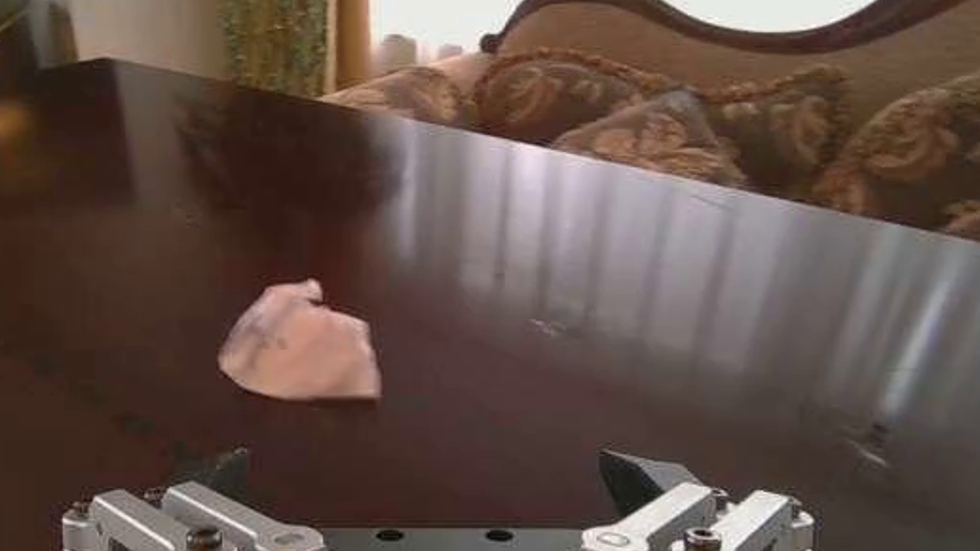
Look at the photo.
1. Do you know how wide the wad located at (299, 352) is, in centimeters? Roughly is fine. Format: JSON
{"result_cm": 6}
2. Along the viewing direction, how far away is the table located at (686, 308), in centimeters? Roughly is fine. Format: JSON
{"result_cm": 33}
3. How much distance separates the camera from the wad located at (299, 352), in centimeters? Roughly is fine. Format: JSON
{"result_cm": 28}
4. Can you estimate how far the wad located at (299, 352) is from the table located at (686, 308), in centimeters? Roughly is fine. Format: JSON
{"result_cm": 18}
